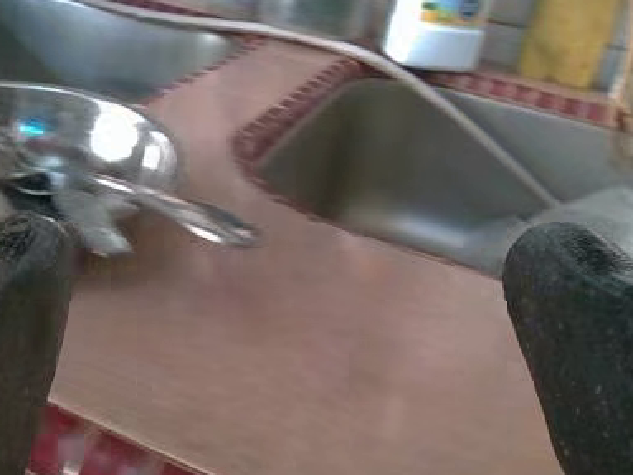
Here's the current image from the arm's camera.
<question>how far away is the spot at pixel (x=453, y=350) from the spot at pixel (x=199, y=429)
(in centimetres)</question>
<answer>9.6 cm.</answer>
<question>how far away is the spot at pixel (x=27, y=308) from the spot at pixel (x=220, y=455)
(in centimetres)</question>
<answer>10.9 cm.</answer>
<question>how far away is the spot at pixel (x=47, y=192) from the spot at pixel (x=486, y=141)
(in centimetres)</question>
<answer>39.7 cm.</answer>
